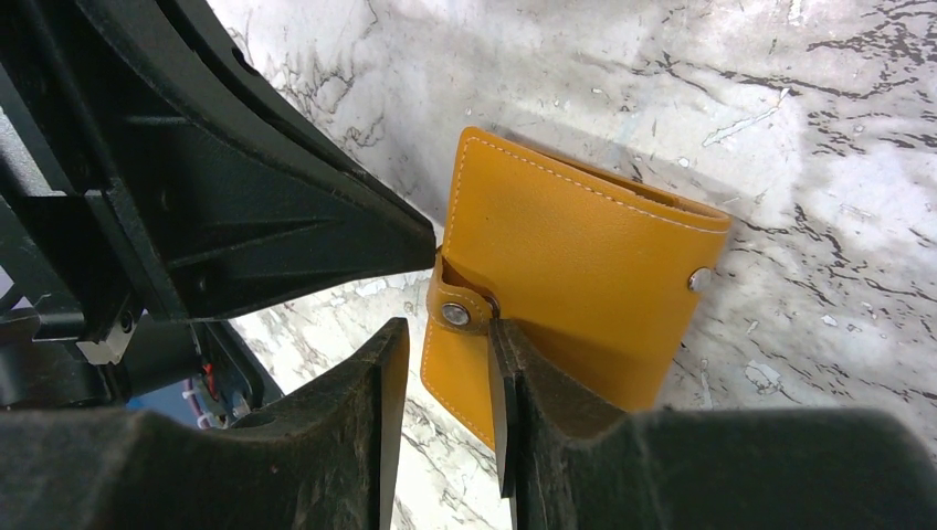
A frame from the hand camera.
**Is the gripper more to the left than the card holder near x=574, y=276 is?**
Yes.

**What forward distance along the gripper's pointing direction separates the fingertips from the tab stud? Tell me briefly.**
7 mm along the approach axis.

